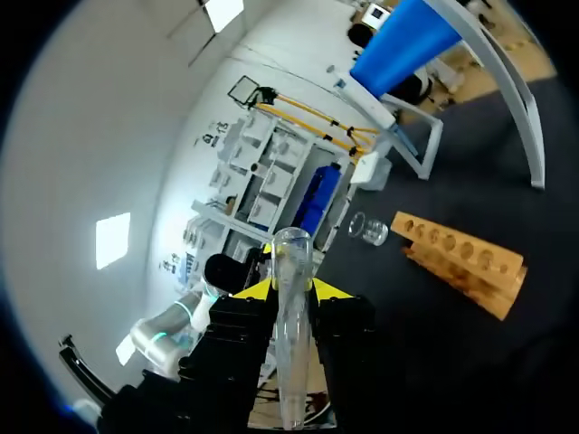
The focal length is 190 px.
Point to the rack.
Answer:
(458, 253)

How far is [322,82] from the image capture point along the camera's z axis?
2.18m

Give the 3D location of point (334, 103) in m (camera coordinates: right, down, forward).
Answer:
(0.548, -1.442, 2.229)

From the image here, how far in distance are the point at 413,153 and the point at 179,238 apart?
9.378 ft

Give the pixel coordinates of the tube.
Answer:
[291,335]

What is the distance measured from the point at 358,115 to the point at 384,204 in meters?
2.27

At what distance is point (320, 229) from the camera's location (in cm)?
222.7

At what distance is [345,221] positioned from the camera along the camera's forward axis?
0.73m

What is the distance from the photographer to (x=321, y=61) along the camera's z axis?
6.971 ft

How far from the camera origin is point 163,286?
8.202ft

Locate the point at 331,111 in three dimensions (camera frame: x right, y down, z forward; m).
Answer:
(0.504, -1.313, 2.245)

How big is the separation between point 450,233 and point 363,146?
7.226 feet

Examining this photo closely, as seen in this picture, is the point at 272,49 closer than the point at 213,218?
No

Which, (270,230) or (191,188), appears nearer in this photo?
(270,230)

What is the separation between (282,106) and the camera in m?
2.17

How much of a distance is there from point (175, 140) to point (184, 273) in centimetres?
195.8

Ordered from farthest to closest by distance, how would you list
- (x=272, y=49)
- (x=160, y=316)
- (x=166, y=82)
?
1. (x=272, y=49)
2. (x=166, y=82)
3. (x=160, y=316)

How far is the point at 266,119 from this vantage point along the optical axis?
1741mm

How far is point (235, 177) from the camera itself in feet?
6.25
